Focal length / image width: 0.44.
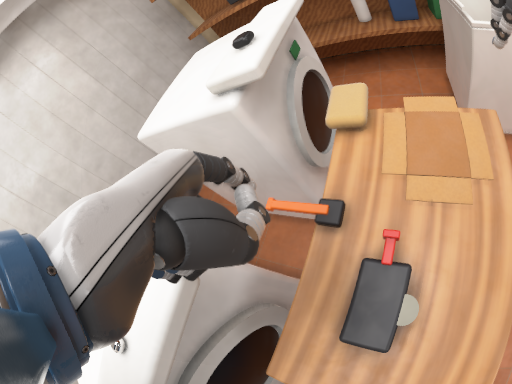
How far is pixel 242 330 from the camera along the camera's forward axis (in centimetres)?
46.7

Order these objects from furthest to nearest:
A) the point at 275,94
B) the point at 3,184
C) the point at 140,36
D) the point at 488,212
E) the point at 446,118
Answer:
the point at 140,36 > the point at 3,184 > the point at 275,94 > the point at 446,118 > the point at 488,212

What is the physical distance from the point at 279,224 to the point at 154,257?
4.034ft

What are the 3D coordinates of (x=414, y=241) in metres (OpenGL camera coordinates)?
(0.255, -0.080, -0.290)

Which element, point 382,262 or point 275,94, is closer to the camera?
point 382,262

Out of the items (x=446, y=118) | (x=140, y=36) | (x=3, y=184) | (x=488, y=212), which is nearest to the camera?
(x=488, y=212)

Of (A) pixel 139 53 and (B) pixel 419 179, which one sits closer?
(B) pixel 419 179

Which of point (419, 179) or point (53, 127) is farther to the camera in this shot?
point (53, 127)

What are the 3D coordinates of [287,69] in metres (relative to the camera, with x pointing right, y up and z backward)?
(0.110, 0.426, -0.691)

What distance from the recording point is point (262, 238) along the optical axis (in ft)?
4.32

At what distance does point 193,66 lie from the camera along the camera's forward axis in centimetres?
92.1

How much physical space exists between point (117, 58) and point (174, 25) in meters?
0.72

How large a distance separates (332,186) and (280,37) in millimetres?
425

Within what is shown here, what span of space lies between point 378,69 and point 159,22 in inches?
77.06

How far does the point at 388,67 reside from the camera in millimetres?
1322

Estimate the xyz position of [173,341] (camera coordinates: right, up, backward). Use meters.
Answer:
(-0.118, -0.213, -0.254)

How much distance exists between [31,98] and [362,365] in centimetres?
199.1

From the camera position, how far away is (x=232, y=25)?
1662mm

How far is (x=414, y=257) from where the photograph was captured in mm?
280

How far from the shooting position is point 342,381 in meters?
0.24

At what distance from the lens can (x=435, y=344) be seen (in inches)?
7.71

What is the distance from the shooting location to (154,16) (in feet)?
4.80

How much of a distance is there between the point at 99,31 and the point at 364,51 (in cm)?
223.9
